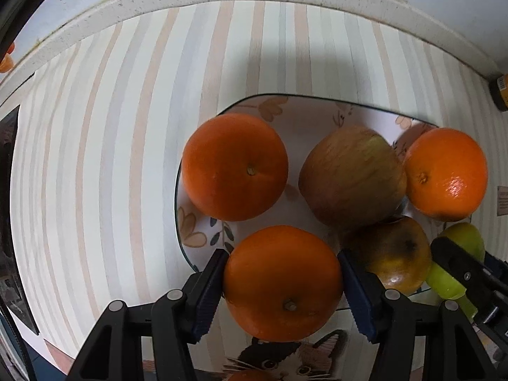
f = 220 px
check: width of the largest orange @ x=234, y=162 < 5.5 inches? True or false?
true

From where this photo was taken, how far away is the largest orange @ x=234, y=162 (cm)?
10.2 centimeters

